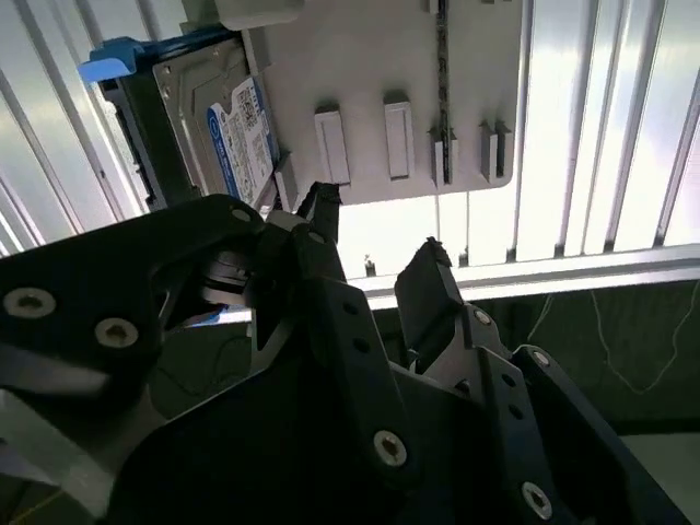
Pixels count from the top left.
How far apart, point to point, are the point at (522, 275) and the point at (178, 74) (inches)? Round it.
12 in
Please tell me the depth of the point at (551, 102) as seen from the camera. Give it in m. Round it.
0.30 m
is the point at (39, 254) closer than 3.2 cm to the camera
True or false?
False
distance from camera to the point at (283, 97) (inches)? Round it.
11 in
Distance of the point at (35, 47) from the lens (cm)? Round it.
29 cm
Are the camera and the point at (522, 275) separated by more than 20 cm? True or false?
True
